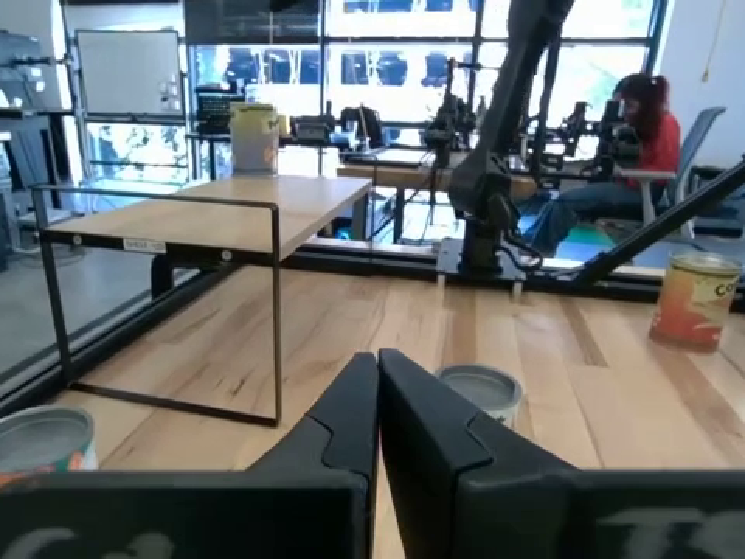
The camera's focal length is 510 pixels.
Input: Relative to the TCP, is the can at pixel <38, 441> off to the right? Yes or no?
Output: No.
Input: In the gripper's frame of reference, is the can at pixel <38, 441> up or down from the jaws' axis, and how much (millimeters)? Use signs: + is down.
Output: 143
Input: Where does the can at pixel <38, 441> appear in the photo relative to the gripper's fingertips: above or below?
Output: Below.
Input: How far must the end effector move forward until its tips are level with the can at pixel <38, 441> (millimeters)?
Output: 163
